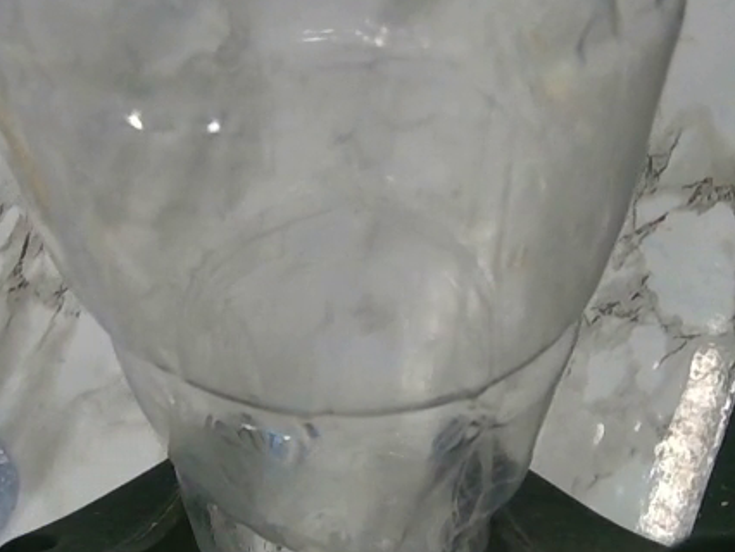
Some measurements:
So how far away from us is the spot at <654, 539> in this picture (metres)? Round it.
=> Approximately 0.23m.
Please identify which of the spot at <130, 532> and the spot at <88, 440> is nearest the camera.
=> The spot at <130, 532>.
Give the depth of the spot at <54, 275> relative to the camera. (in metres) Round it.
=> Approximately 0.30m.
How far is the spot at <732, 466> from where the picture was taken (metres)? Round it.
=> Approximately 0.24m.
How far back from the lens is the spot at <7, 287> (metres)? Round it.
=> Approximately 0.30m.
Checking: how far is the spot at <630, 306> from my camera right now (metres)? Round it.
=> Approximately 0.27m.
